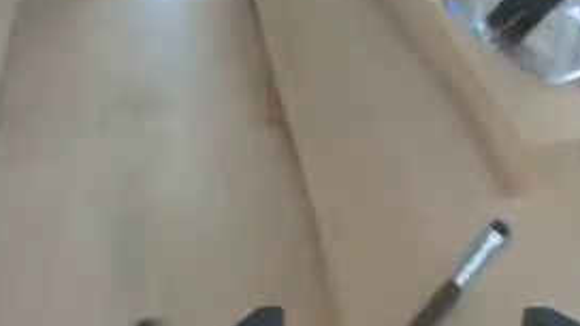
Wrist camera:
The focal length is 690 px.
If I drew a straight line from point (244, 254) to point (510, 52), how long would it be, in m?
0.174m
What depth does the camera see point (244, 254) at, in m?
0.253m
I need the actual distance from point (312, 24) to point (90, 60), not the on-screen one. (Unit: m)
0.117m
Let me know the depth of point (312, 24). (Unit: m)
0.378m
